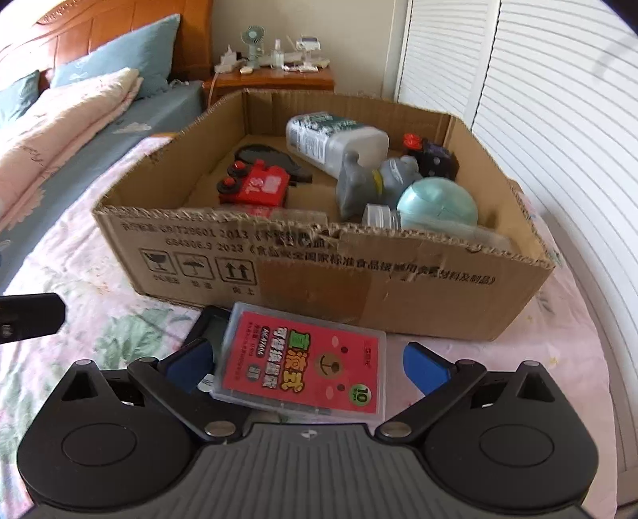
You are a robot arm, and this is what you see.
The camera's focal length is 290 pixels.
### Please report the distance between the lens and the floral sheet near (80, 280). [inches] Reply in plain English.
The depth at the floral sheet near (80, 280) is 7.6 inches.

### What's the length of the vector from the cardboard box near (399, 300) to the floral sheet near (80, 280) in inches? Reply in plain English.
Going straight from the cardboard box near (399, 300) to the floral sheet near (80, 280) covers 9.4 inches.

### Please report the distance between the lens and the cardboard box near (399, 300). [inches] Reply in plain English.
The cardboard box near (399, 300) has a depth from the camera of 5.7 inches.

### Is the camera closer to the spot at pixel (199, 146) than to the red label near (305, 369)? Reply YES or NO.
NO

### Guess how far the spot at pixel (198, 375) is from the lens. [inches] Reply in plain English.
The distance between the lens and the spot at pixel (198, 375) is 4.7 inches.

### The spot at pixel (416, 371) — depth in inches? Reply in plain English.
In this image, the depth of the spot at pixel (416, 371) is roughly 4.9 inches.

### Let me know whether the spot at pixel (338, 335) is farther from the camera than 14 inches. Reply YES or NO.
NO

